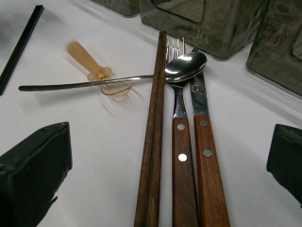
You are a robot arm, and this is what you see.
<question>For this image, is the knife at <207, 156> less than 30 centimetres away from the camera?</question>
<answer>yep</answer>
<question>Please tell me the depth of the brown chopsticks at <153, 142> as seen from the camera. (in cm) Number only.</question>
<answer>15.7</answer>
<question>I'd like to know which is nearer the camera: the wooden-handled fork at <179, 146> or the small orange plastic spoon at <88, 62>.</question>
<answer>wooden-handled fork</answer>
